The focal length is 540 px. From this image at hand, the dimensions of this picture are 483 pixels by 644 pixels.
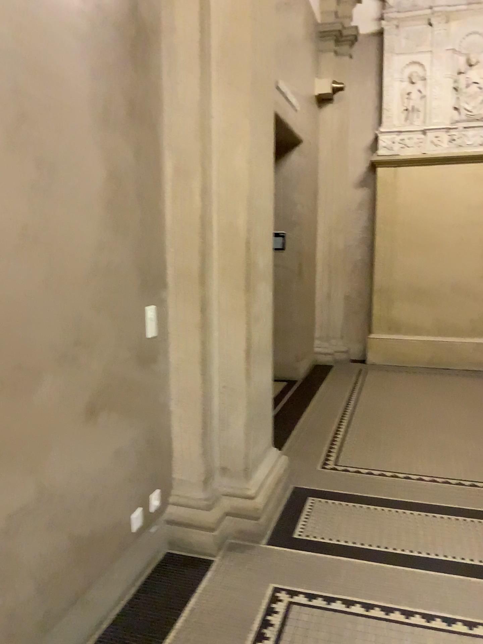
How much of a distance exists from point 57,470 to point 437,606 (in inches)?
64.5

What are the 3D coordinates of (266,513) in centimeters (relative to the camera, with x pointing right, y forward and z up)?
(13, 284, -102)

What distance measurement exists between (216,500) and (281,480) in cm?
61

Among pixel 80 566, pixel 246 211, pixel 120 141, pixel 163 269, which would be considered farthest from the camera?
pixel 246 211

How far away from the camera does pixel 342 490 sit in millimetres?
3336

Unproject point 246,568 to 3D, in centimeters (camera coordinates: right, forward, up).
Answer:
(2, 253, -117)

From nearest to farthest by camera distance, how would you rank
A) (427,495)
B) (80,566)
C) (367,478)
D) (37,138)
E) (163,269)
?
(37,138) → (80,566) → (163,269) → (427,495) → (367,478)

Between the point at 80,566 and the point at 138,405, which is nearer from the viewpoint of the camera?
the point at 80,566

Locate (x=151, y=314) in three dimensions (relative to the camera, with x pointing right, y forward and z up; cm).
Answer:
(-42, 248, 3)

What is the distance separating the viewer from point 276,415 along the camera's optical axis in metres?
4.73

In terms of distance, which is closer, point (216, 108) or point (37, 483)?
point (37, 483)

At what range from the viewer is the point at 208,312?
2.72 m

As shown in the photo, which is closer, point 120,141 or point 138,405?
point 120,141

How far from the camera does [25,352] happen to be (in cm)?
166

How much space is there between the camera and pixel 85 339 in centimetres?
197

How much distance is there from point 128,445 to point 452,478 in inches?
88.5

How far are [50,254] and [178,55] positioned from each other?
1271mm

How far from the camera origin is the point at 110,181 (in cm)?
209

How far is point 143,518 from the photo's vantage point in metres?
2.48

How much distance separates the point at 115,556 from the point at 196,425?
0.72 meters

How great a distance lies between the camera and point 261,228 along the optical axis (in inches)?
116

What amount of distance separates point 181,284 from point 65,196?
33.9 inches

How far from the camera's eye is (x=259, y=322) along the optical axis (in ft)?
9.84
